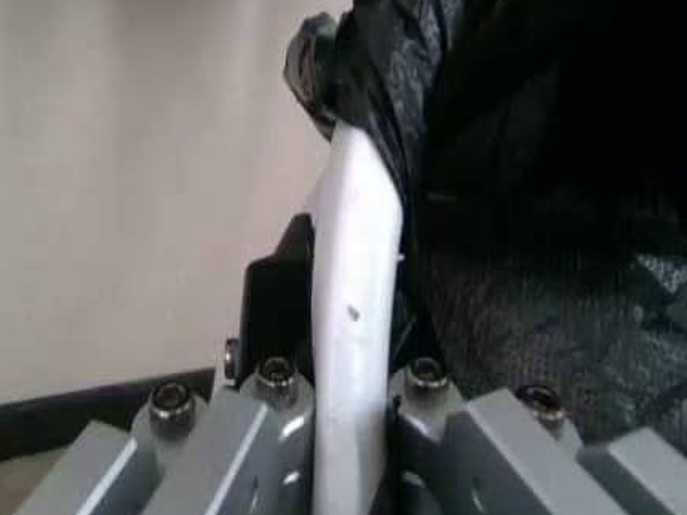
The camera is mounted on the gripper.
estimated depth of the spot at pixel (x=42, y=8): 0.31 meters
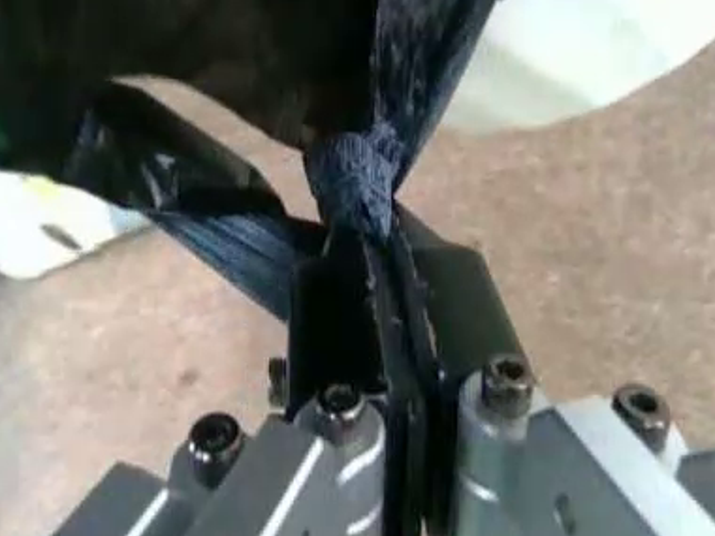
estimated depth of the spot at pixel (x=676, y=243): 0.43 meters
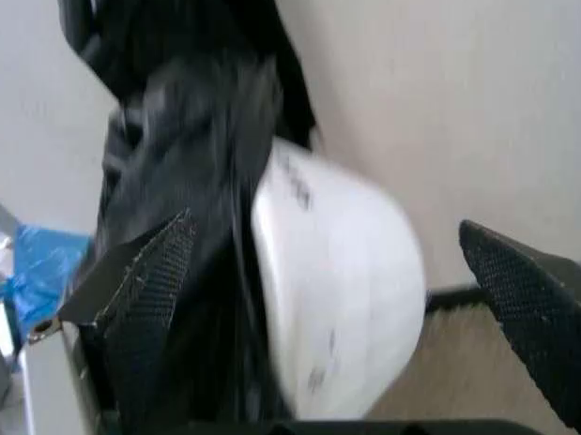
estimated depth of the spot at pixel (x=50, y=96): 0.45 meters
